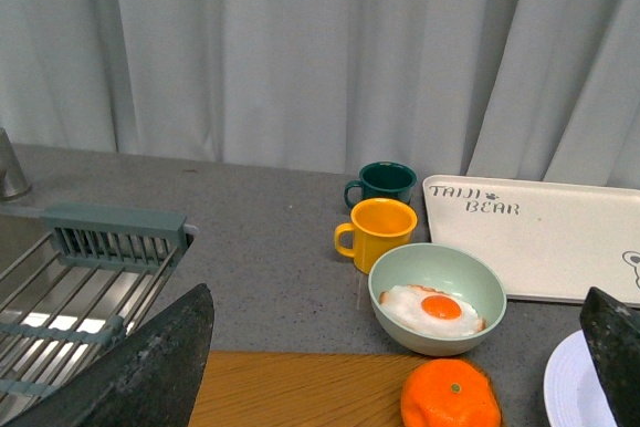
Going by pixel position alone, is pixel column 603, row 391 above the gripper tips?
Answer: No.
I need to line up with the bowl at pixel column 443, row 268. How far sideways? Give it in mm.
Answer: 89 right
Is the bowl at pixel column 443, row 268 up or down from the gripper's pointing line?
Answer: down
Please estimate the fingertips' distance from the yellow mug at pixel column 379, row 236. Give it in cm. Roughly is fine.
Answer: 37
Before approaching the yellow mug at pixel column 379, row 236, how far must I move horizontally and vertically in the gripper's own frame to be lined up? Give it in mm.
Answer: 19 right; 185 down
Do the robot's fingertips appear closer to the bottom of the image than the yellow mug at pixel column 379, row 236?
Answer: Yes.
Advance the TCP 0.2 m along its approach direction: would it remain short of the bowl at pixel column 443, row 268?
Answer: Yes.
